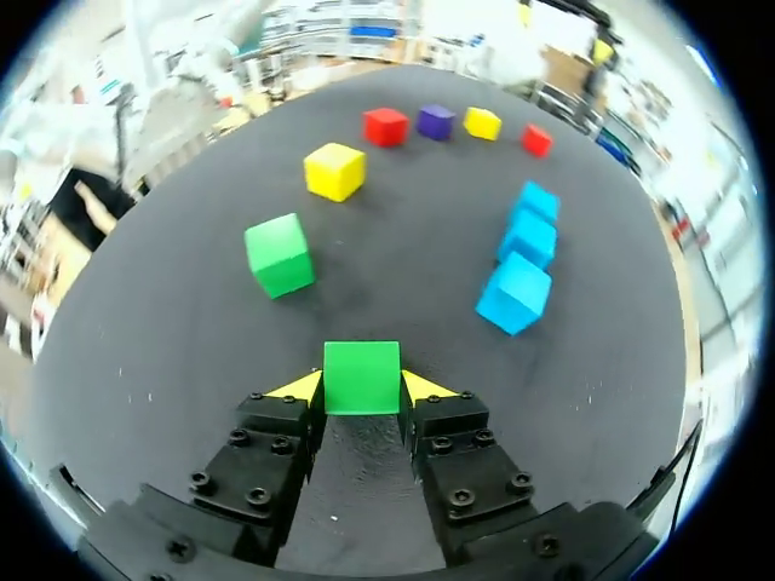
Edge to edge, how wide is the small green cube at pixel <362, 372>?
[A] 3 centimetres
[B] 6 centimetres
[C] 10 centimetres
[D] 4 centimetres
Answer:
A
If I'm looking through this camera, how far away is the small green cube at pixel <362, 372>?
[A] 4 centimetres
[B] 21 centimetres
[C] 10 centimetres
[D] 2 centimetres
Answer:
C
